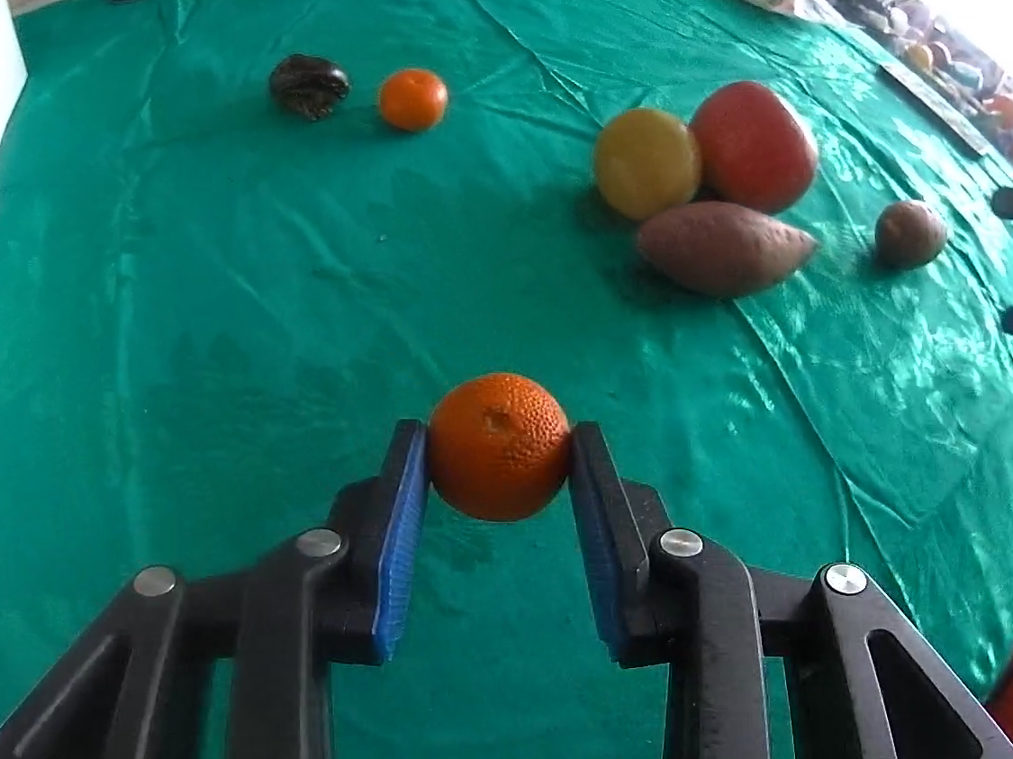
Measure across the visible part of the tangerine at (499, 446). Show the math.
True size ≈ 3.3 cm
Edges: (499, 373), (499, 521)
Size in the image = 521 - 373 = 148 px
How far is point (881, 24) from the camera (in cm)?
72.2
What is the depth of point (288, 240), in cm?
20.8
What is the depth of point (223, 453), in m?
0.152
